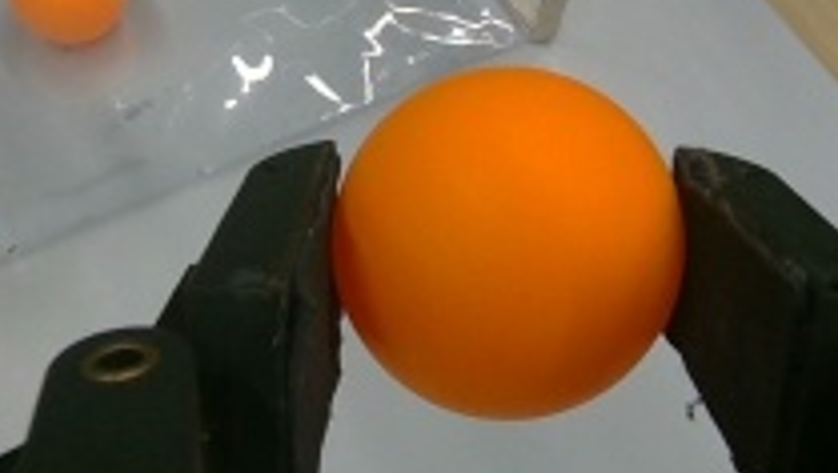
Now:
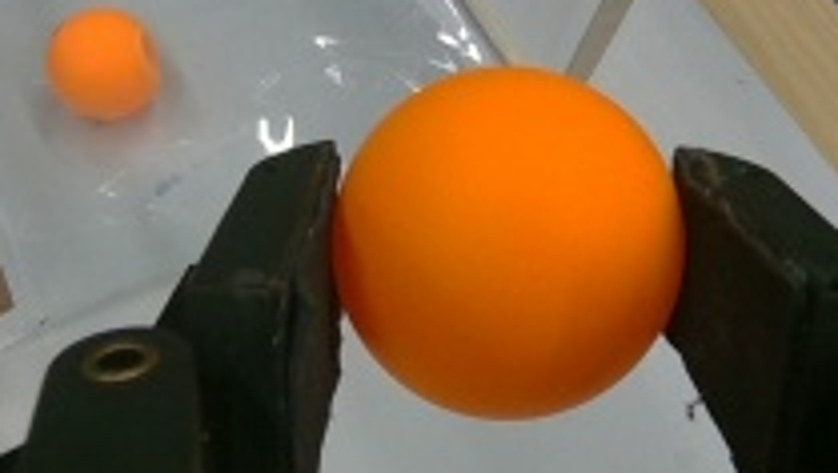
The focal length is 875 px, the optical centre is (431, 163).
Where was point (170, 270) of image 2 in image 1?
[143, 199]
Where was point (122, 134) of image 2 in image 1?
[89, 58]
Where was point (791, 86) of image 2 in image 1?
[788, 0]
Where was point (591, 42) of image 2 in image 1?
out of view
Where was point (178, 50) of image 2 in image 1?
out of view
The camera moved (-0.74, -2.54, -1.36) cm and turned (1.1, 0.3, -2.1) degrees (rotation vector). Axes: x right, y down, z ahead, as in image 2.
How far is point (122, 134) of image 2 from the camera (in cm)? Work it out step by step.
In image 1: (89, 58)
Lens distortion: small
Without the rotation = (89, 58) rotated by (-1.1, -0.3, 2.1) degrees = (88, 62)
Shift in y = 62 - 134 = -72 px
Pixels from centre = 62 - 163 = -101 px
Depth = (focal length * move down - pixels from centre * move ahead) / shift = (875 * (-2.54) - (-101) * (-1.36)) / (-72) = (-2222.5 - 137.36) / (-72) = -2359.86 / (-72) = 32.8 cm
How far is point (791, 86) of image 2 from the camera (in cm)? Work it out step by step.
In image 1: (788, 0)
Lens distortion: small
Without the rotation = (788, 0) rotated by (-1.1, -0.3, 2.1) degrees = (787, 31)
Shift in y = 31 - 86 = -55 px
Pixels from centre = 31 - 163 = -132 px
Depth = (focal length * move down - pixels from centre * move ahead) / shift = (875 * (-2.54) - (-132) * (-1.36)) / (-55) = (-2222.5 - 179.52) / (-55) = -2402.02 / (-55) = 43.7 cm
